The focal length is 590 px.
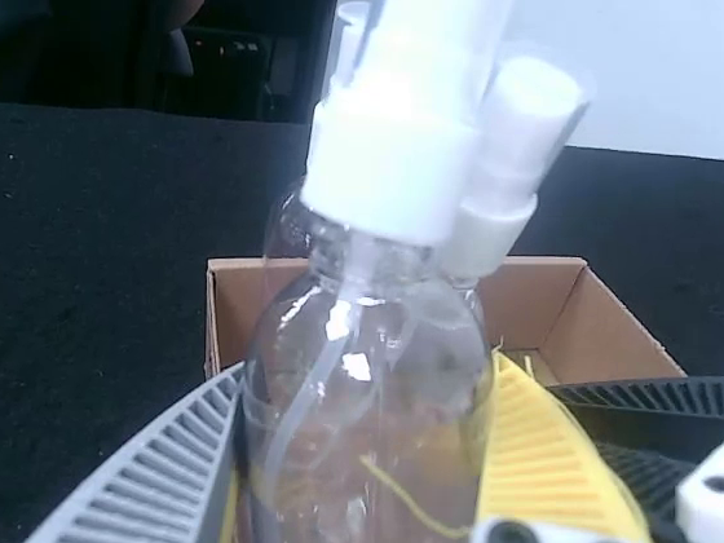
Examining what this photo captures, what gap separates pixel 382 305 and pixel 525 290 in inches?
6.77

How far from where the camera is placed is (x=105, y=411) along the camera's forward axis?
22.0cm

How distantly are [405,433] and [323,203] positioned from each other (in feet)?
0.127

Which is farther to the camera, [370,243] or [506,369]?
[506,369]

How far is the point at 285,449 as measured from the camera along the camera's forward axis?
94 millimetres

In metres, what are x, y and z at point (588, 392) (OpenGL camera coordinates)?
(0.060, -0.032, -0.159)

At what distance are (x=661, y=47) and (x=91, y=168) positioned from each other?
0.808m

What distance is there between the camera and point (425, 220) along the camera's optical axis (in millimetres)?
81

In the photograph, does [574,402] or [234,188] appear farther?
[234,188]

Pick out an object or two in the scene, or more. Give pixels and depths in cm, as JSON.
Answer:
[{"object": "capped spray bottle", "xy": [363, 409], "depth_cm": 9.1}]

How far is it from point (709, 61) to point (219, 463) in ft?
2.948

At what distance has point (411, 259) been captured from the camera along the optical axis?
0.283 feet

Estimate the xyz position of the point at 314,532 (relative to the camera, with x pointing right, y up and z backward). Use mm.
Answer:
(-8, -43, -96)

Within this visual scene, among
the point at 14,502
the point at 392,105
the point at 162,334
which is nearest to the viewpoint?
the point at 392,105

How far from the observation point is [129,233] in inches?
12.19

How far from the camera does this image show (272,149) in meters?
0.417

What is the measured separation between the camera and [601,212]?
0.427m

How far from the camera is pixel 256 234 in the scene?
1.087 feet
